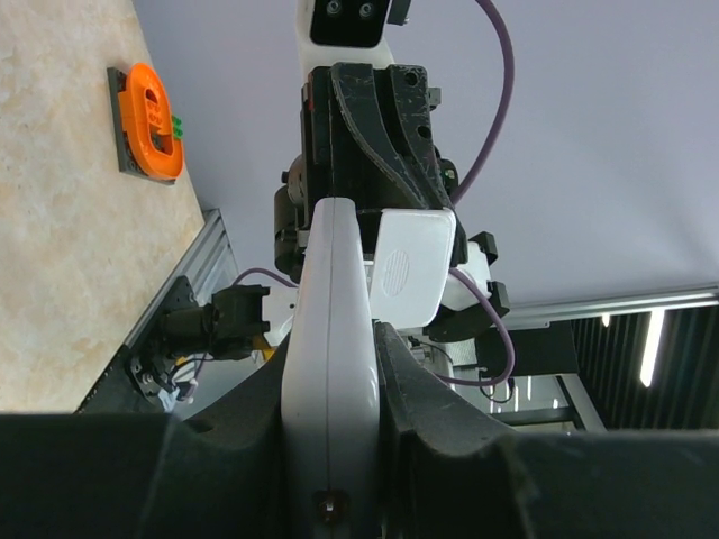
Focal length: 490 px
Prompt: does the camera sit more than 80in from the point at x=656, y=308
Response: No.

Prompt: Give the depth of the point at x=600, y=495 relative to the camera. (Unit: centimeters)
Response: 3.5

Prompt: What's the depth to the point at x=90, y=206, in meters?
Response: 0.518

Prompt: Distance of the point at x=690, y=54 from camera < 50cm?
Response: No.

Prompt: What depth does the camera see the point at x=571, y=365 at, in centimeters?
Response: 108.2

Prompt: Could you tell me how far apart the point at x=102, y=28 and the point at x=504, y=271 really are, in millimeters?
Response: 756

